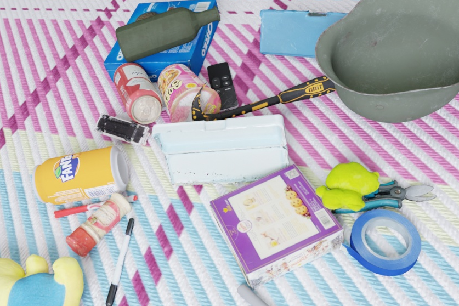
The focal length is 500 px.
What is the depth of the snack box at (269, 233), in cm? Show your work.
Edge pixels: (233, 254), (329, 210)
Actual span across the line of sight ≈ 15.3 cm
Apparent span = √((329 - 233)² + (254 - 210)²) = 106 px
Distance from the camera = focal length × actual span / apparent span = 500 × 15.3 / 106 = 72.2 cm
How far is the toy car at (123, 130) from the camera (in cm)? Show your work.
Edge pixels: (98, 121), (148, 138)
Actual span across the line of sight ≈ 9.7 cm
Apparent span = √((148 - 98)² + (138 - 121)²) = 53 px
Distance from the camera = focal length × actual span / apparent span = 500 × 9.7 / 53 = 91.5 cm
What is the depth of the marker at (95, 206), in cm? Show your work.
Edge pixels: (54, 214), (137, 197)
Actual span across the line of sight ≈ 14.1 cm
Apparent span = √((137 - 54)² + (214 - 197)²) = 85 px
Distance from the camera = focal length × actual span / apparent span = 500 × 14.1 / 85 = 82.9 cm
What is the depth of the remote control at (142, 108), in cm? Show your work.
Edge pixels: (117, 115), (159, 115)
Actual span across the line of sight ≈ 8.3 cm
Apparent span = 159 - 117 = 42 px
Distance from the camera = focal length × actual span / apparent span = 500 × 8.3 / 42 = 98.8 cm
